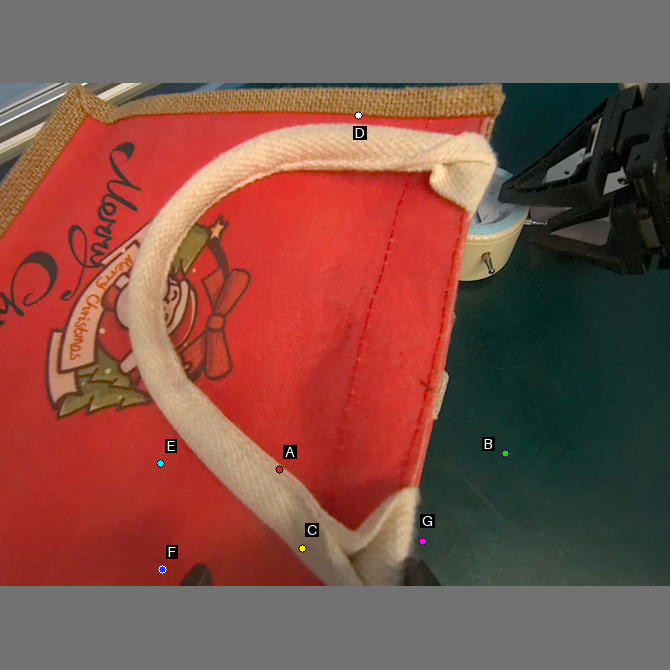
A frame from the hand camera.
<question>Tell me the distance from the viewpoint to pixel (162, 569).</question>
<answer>11.6 centimeters</answer>
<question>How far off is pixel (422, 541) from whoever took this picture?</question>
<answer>26.4 centimeters</answer>
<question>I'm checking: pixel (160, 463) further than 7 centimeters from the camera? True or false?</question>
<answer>true</answer>
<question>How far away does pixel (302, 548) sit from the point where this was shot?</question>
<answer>10.2 centimeters</answer>
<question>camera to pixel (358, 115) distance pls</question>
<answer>17.6 centimeters</answer>
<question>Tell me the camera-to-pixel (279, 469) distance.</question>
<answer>11.4 centimeters</answer>
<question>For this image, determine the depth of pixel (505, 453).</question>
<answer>28.8 centimeters</answer>
